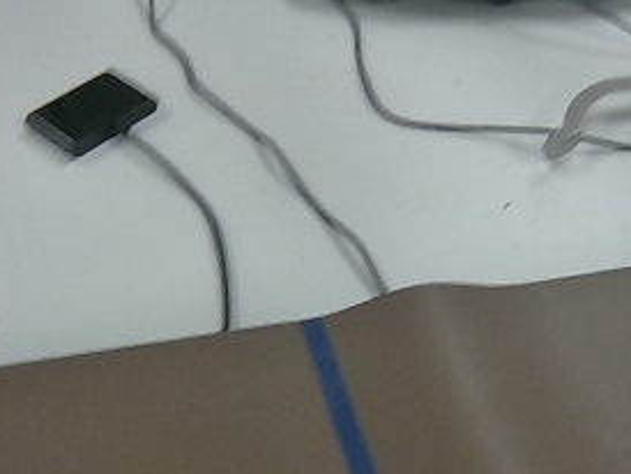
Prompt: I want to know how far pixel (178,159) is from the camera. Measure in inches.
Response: ~25.2 inches

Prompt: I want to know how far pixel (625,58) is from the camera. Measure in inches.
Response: ~28.8 inches

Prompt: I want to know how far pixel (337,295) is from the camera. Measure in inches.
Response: ~22.7 inches

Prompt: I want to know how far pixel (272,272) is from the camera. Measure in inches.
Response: ~23.1 inches

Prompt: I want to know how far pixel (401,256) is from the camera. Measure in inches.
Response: ~23.6 inches

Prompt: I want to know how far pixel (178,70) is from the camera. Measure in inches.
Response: ~27.5 inches

